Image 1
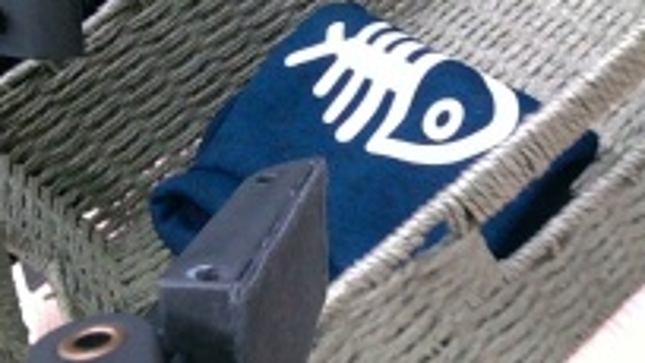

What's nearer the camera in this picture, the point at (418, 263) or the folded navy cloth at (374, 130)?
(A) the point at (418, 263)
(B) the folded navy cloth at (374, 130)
A

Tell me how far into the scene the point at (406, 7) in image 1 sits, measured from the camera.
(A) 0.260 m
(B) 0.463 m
B

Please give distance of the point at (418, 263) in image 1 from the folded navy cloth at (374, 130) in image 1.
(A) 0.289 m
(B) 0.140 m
B

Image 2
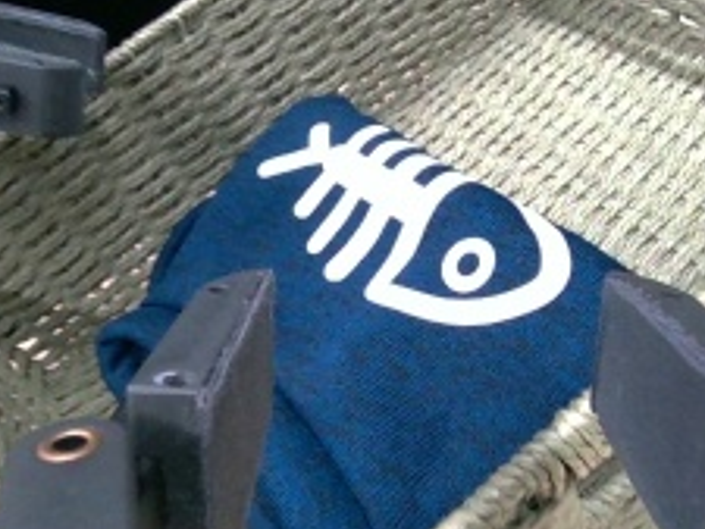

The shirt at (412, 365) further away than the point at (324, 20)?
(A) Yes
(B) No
B

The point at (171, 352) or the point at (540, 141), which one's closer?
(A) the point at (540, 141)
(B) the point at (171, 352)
B

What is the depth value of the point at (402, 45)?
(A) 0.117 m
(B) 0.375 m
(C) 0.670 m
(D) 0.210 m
B

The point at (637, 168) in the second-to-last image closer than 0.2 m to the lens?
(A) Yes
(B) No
B

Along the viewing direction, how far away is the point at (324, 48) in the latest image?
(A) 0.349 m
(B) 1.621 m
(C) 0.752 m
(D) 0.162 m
A

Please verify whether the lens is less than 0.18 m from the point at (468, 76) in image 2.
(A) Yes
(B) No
B

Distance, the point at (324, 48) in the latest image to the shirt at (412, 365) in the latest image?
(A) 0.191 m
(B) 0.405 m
A

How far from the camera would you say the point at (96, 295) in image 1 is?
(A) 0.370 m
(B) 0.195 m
A

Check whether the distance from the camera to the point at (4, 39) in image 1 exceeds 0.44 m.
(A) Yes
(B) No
B

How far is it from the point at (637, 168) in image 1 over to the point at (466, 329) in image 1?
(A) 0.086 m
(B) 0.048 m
A

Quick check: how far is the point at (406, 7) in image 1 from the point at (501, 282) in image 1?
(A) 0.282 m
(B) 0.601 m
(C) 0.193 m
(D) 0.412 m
A

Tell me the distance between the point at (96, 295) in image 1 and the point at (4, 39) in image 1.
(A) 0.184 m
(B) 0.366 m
A

